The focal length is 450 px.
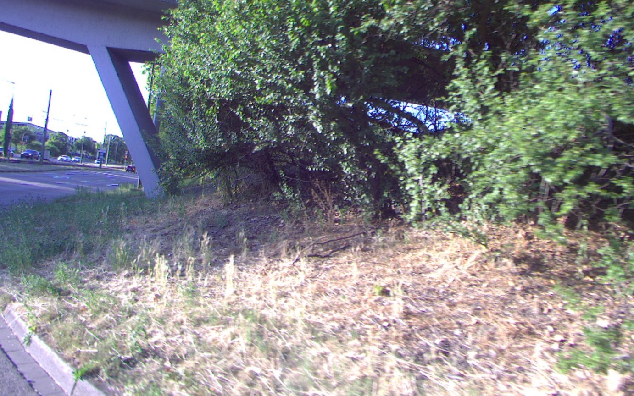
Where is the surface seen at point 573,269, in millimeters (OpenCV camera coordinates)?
(2637, 707, 4576)

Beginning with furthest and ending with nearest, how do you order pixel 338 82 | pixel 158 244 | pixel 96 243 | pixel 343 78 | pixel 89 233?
1. pixel 89 233
2. pixel 96 243
3. pixel 158 244
4. pixel 338 82
5. pixel 343 78

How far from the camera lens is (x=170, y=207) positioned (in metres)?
9.50

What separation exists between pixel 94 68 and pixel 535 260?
1247 centimetres

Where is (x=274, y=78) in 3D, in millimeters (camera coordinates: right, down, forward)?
(-545, -1468, 5766)

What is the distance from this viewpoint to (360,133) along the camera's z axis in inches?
226

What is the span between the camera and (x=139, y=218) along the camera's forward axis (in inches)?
372

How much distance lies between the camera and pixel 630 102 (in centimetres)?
304

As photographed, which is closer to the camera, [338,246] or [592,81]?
[592,81]

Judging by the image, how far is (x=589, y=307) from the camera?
13.0ft

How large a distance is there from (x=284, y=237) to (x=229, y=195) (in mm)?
3780

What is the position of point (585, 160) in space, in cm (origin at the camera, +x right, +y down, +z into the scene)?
(173, -23, 286)

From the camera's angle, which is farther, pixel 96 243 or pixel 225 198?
pixel 225 198

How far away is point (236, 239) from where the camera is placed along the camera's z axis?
6.84 m

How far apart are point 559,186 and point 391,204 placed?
4167 mm

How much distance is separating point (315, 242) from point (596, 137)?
319cm

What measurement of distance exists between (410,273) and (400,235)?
103 centimetres

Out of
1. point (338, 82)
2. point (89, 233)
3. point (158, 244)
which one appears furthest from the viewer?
point (89, 233)

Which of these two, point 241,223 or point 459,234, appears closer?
point 459,234

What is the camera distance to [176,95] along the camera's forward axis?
820 centimetres

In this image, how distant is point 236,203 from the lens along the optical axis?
9.42 m

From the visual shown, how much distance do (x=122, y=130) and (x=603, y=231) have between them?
38.8 ft

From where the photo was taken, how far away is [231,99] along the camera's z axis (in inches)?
239
